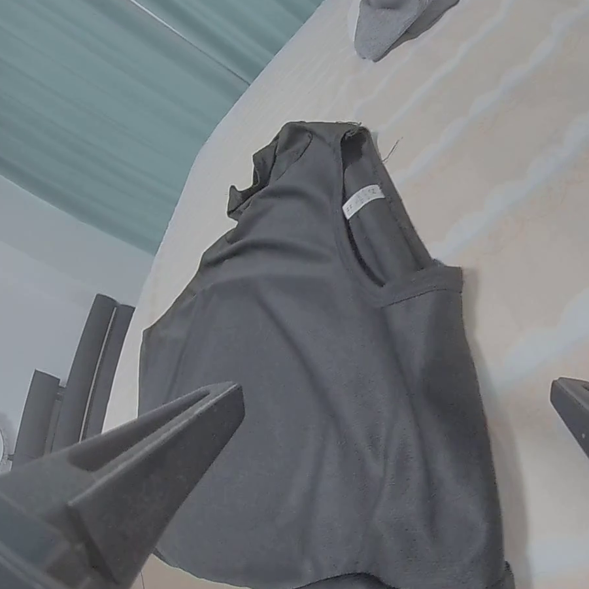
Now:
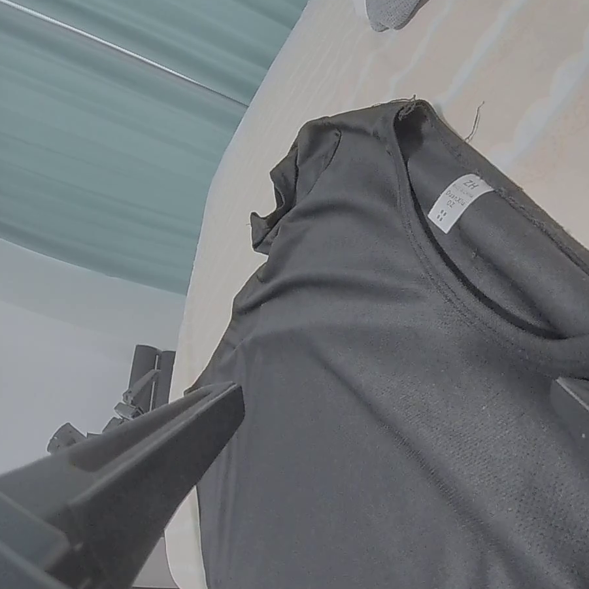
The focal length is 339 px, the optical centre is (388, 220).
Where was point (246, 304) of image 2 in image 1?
[212, 259]
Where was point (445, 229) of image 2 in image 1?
[348, 216]
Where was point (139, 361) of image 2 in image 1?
[97, 309]
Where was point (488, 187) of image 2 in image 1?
[381, 195]
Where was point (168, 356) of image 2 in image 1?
[126, 309]
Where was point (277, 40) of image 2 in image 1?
[286, 28]
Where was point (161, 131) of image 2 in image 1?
[160, 92]
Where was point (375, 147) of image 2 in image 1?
[329, 154]
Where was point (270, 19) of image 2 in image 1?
[282, 7]
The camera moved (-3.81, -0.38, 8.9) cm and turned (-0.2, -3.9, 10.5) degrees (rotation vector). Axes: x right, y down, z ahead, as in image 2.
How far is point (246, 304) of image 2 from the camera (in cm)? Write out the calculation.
Same point in image 1: (212, 259)
Lens distortion: too large to triangulate
Estimated depth ~ 36.9 cm
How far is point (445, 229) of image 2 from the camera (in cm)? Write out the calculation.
Same point in image 1: (348, 216)
Lens distortion: small
With the camera's turn undone = (348, 216) rotated by (0.2, 3.9, -10.5) degrees = (371, 220)
Shift in x = 371 - 445 = -74 px
Pixels from centre = 371 - 388 = -17 px
Depth = (focal length * move right - pixels from centre * move ahead) / shift = (339 * (-3.81) - (-17) * 8.9) / (-74) = (-1291.59 - (-151.3)) / (-74) = -1140.29 / (-74) = 15.4 cm
